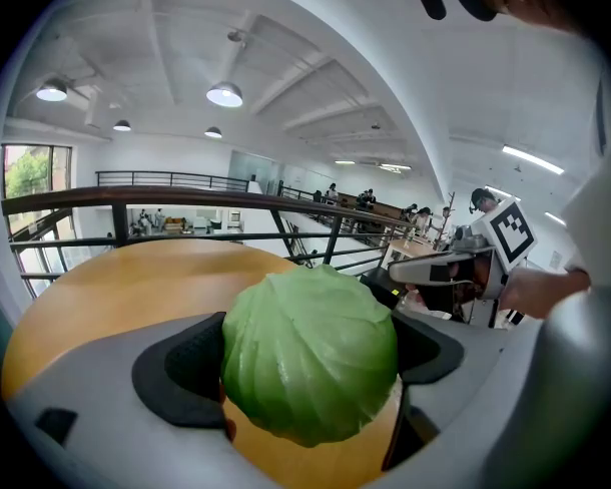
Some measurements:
The estimated distance from the surface at (233,182) to the surface at (437,159) is 6.71 m.
The estimated distance from the surface at (353,107) to the surface at (276,161) is 4.06 m.
The estimated distance from the surface at (244,120) to the surface at (365,140) is 4.61 m.
Between the surface at (244,120) and the surface at (353,107), the one that lies farther from the camera is the surface at (244,120).
The surface at (437,159) sits 2.18 m from the camera.
The nearer to the camera, of the surface at (441,199) and the surface at (233,182), is the surface at (441,199).
